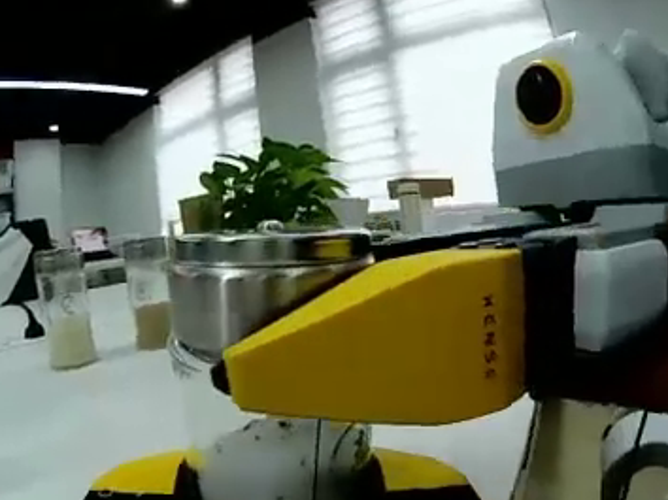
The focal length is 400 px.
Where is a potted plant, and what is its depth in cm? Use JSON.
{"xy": [283, 183], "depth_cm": 93.7}
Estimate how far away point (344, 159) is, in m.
2.647
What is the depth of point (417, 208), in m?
1.076
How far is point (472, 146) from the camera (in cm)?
205.3
